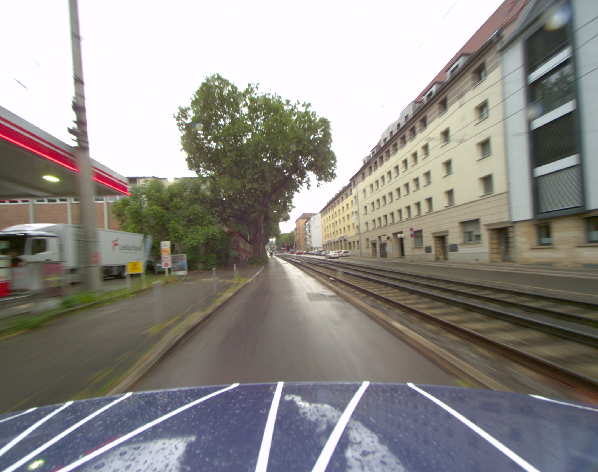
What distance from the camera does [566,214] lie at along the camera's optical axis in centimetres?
1610

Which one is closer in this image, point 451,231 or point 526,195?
point 526,195

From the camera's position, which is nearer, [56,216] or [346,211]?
[56,216]

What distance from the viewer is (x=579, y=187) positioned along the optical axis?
15.5 meters

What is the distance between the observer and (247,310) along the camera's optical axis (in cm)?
734

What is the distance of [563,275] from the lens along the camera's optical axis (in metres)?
14.4

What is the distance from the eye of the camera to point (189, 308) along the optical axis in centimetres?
698

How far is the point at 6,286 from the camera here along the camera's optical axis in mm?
8363

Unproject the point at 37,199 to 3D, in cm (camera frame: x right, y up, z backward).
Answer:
(-1189, 165, -1078)

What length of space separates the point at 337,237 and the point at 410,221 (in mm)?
44272

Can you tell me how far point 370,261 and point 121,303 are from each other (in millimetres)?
34992

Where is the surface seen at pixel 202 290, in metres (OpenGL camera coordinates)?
(-4.28, -2.40, -10.74)

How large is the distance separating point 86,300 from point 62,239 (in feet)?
30.0

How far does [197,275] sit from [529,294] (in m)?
18.9

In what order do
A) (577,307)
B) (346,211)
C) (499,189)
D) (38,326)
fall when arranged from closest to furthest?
1. (38,326)
2. (577,307)
3. (499,189)
4. (346,211)

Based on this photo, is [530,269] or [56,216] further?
[56,216]

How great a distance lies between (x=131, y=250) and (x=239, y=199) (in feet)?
32.6

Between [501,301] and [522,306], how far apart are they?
2.31ft

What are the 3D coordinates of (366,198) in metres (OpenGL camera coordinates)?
(11.76, 6.54, -46.26)

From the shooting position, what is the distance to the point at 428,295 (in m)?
9.94

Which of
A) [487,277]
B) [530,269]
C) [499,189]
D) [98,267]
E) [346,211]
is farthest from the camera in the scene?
[346,211]

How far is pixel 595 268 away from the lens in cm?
1507

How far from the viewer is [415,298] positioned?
9.00 metres
